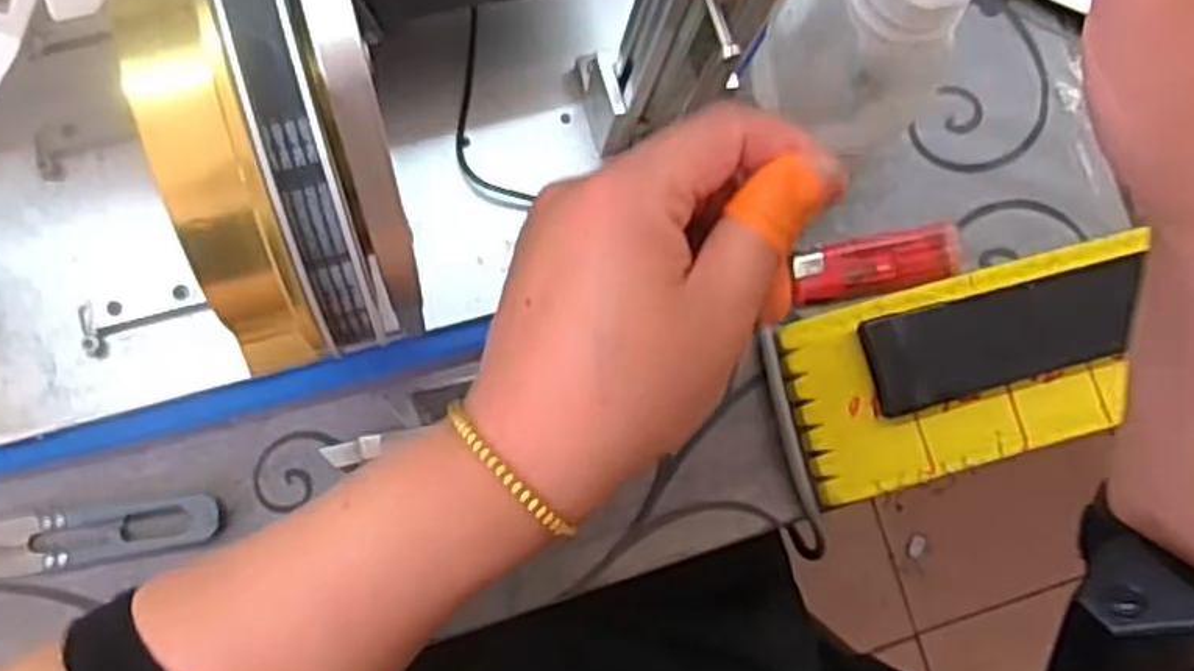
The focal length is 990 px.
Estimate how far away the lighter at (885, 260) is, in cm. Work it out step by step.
Opposite edges: (791, 282), (960, 247)
True size ≈ 7.5 cm
Size in the image = √((960 - 791)² + (282 - 247)²) = 173 px
Depth = focal length · true size / size in the image = 990 · 7.5 / 173 = 42.9 cm
